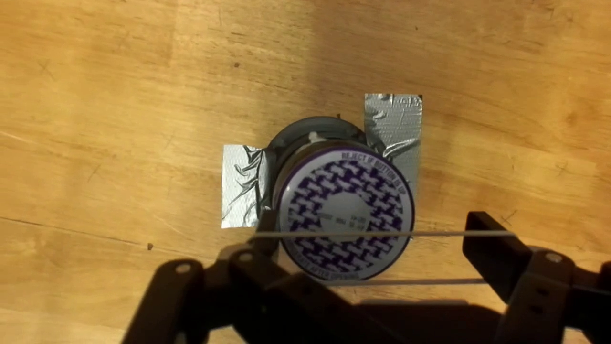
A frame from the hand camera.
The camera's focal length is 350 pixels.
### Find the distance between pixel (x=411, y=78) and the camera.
roughly 29.1cm

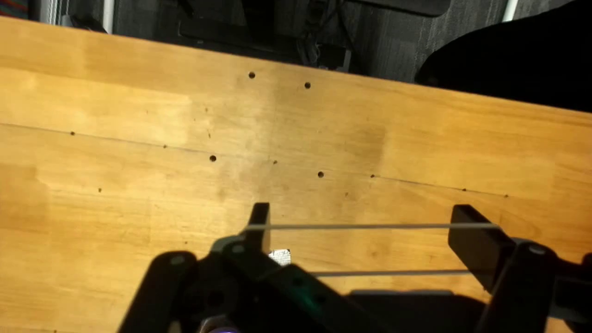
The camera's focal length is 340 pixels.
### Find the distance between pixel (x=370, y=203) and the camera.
roughly 51.2cm

